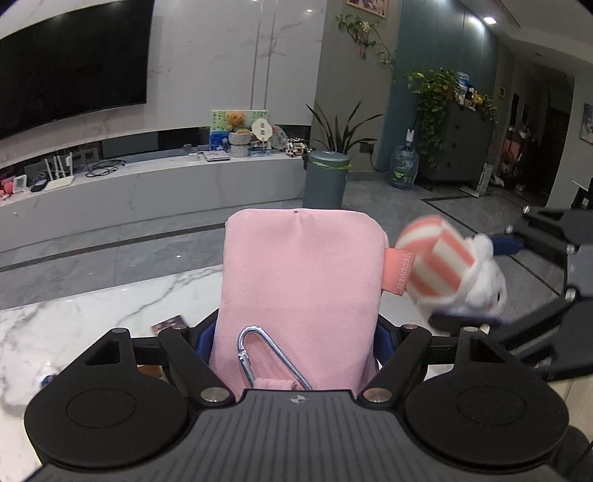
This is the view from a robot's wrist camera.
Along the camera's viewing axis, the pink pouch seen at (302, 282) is 11 cm out.
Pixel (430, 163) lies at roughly 242 cm from the camera.
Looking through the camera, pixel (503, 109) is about 296 cm away.
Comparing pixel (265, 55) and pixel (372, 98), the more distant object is pixel (372, 98).
